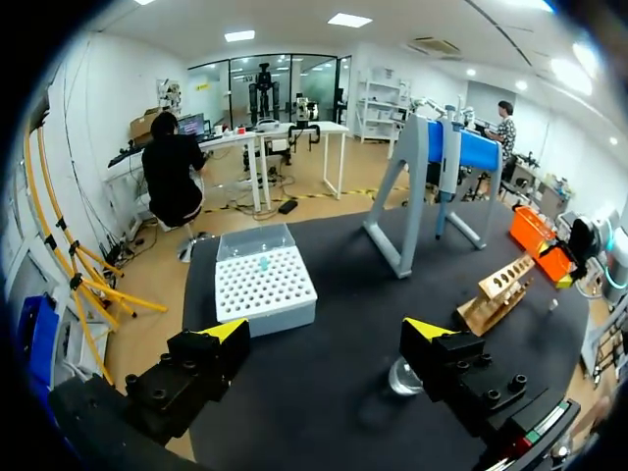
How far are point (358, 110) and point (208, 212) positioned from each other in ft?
12.784

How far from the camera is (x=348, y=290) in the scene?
0.343 metres

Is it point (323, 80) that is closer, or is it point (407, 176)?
point (407, 176)

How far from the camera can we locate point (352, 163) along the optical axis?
9.806 ft

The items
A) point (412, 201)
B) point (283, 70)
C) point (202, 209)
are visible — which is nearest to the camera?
point (412, 201)

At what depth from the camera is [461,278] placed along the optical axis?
36.9 centimetres

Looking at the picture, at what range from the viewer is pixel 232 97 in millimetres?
3920

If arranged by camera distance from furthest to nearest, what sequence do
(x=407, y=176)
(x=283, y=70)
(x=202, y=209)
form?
(x=283, y=70)
(x=407, y=176)
(x=202, y=209)

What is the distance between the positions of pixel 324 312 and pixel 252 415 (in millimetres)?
189

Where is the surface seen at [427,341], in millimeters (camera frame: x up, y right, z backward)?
(-40, 43, -73)

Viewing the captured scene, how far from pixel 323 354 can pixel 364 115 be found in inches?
183.20

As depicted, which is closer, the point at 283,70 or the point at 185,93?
the point at 185,93

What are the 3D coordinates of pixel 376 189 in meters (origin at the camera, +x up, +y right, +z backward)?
(0.661, 0.608, -2.343)

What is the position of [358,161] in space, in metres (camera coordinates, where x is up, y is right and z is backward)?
(1.340, 0.538, -3.081)

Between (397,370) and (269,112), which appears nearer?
(397,370)

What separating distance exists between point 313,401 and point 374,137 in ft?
16.016

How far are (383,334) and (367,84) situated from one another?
184.03 inches

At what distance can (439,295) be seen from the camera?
0.337 m

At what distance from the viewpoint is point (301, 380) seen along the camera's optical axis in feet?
0.751

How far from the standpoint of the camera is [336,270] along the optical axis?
37.6cm

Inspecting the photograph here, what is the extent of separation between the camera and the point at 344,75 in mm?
4224

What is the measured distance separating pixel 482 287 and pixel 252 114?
3159 mm

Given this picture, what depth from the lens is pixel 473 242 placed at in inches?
18.03
